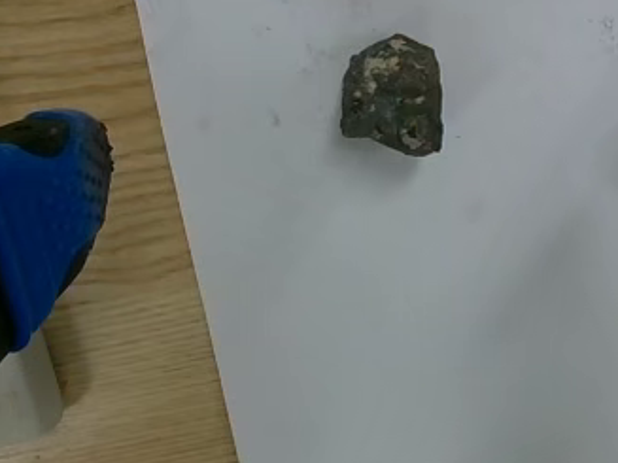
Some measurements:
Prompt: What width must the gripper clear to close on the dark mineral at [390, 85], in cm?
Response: 2.2 centimeters.

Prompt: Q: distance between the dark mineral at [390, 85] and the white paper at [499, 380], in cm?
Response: 7.9 centimeters.

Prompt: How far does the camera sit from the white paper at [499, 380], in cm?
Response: 18.2 centimeters.

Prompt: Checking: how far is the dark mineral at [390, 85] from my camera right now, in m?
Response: 0.160 meters.

